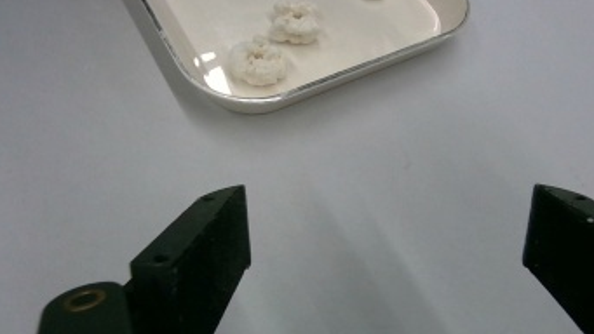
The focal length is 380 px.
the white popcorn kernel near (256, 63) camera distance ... 6.3 inches
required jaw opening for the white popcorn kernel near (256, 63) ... 0.9 inches
